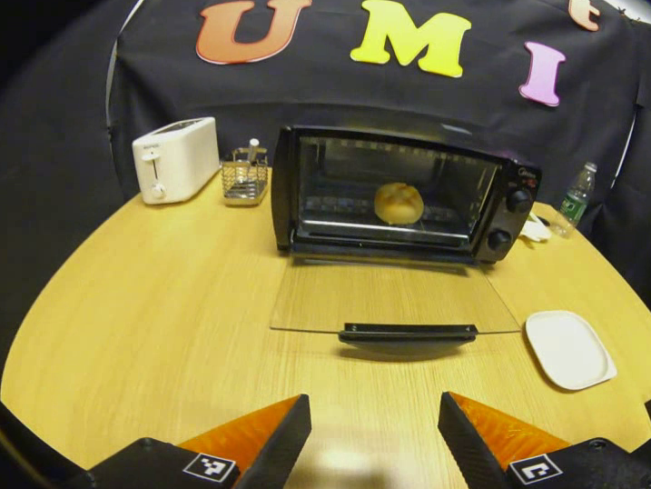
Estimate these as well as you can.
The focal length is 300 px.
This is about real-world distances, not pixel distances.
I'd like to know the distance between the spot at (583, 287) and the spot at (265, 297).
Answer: 49 cm
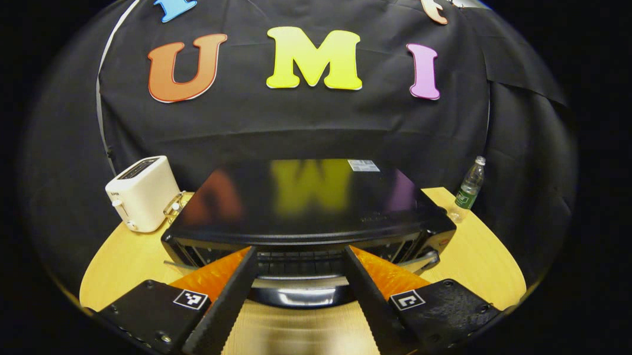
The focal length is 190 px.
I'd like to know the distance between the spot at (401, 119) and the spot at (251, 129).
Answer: 52 cm
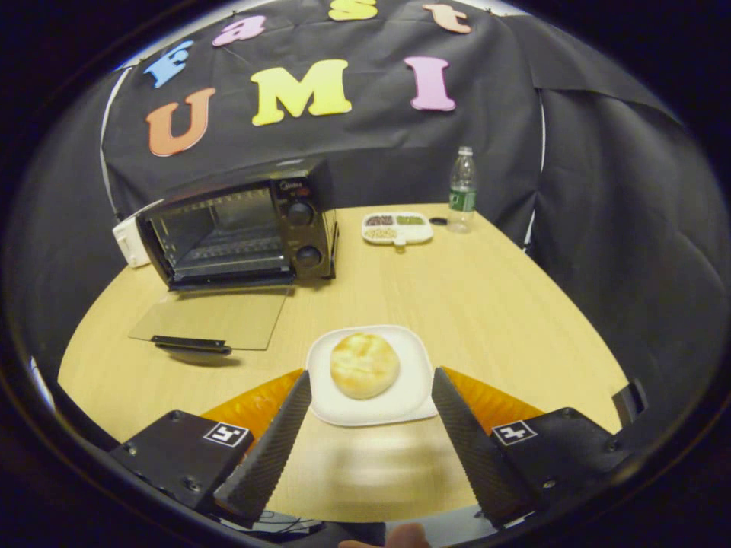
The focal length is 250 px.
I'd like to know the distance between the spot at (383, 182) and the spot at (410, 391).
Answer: 78 cm
